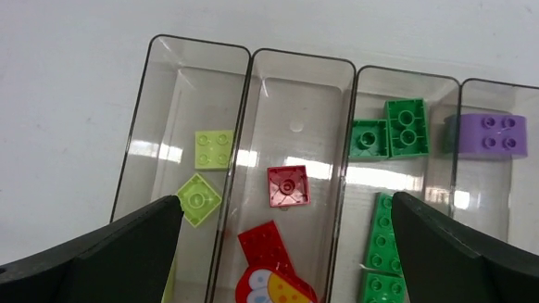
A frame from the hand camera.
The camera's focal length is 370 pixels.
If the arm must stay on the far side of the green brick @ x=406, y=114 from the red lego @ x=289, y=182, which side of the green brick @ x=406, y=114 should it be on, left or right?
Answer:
right
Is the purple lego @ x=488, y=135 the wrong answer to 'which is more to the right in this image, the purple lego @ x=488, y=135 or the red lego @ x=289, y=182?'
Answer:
no
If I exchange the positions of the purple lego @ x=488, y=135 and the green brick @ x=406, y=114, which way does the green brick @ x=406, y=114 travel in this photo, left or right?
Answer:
right
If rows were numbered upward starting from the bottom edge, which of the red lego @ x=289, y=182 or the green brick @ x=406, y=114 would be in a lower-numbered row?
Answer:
the red lego
